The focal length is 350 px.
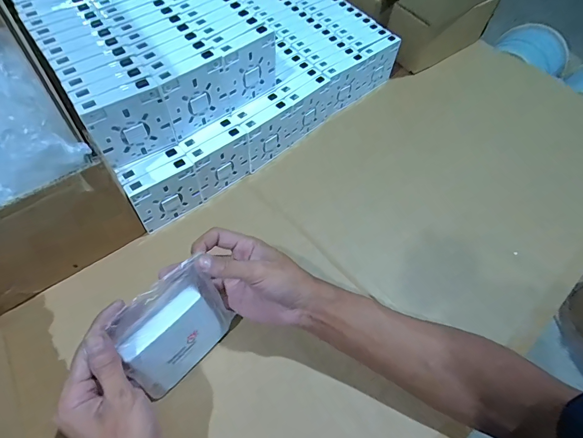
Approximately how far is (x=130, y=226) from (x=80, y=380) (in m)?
0.205

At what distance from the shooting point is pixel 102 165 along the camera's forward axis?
35.1 centimetres

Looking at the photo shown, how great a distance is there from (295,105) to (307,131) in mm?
76

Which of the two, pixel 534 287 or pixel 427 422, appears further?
pixel 534 287

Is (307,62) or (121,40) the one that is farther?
(307,62)

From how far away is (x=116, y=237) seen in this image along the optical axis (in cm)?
43.6

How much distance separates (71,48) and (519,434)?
2.025 ft

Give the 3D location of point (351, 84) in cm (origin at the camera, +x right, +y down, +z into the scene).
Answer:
(10.3, -23.1, 59.6)

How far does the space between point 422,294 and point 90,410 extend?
0.378 meters

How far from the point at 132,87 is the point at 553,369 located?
1468 millimetres

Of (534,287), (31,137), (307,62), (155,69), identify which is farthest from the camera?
(307,62)

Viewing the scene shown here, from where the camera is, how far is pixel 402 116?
76.9 cm

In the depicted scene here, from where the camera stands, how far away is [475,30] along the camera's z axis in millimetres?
729

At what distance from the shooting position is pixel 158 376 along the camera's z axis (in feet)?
1.127

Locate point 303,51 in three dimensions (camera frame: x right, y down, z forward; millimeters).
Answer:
(19, -278, 575)

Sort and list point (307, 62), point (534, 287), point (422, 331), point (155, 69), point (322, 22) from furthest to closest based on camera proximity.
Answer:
point (322, 22) > point (307, 62) > point (534, 287) > point (155, 69) > point (422, 331)

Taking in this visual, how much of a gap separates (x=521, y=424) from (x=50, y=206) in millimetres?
494

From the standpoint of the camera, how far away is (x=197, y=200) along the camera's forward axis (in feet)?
1.621

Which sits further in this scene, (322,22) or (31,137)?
(322,22)

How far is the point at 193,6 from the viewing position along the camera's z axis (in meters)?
0.465

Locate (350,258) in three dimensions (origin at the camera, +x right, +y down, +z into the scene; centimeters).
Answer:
(8.0, 5.3, 47.3)

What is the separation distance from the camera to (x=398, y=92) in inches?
28.02

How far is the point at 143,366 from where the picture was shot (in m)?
0.322
